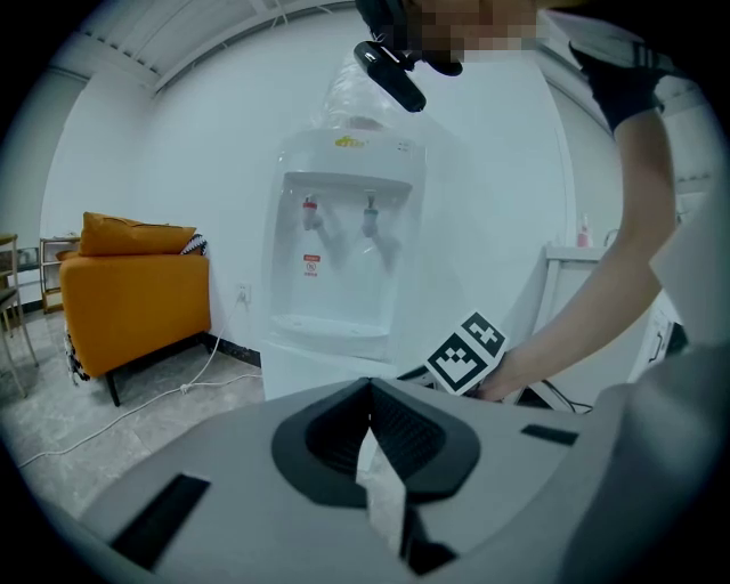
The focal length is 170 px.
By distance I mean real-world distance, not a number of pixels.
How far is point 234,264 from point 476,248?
1037 millimetres

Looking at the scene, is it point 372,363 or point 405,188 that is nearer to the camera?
point 405,188

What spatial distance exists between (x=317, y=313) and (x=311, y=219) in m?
0.186

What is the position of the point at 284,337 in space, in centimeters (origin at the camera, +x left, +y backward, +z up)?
(16.2, -32.6, -9.5)

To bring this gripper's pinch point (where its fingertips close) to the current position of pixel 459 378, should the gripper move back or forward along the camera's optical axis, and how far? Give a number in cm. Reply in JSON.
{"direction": "forward", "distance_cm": 6.9}

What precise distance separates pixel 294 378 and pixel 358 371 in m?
0.149

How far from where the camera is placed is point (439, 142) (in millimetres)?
519

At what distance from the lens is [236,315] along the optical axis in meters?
0.730

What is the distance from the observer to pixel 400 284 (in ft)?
1.019

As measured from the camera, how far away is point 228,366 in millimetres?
699

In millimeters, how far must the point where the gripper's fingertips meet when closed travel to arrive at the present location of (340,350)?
240

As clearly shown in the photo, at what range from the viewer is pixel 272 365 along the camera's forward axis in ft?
1.149

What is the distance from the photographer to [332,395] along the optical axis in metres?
0.076

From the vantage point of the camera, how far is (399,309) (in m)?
0.320

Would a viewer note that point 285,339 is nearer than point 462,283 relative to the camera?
Yes

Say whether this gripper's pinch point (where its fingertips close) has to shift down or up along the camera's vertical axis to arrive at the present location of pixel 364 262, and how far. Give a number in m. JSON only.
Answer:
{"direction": "up", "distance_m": 0.108}

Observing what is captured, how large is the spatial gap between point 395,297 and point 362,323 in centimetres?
9.0

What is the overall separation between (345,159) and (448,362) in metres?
0.364

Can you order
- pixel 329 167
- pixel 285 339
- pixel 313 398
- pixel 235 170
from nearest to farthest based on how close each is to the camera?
pixel 313 398
pixel 329 167
pixel 285 339
pixel 235 170

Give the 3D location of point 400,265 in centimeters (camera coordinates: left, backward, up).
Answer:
(-6.9, -31.2, 4.7)

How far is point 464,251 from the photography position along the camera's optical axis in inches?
22.93

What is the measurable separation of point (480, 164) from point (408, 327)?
72.5 centimetres

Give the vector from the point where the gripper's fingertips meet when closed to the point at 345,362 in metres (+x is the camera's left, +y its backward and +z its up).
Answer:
(0.047, -0.234, -0.097)

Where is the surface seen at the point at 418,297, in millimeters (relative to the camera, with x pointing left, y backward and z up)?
(-204, -628, -25)

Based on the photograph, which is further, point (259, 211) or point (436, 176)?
point (259, 211)

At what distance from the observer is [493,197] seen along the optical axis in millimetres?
534

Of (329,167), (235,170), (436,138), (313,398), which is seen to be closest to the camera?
(313,398)
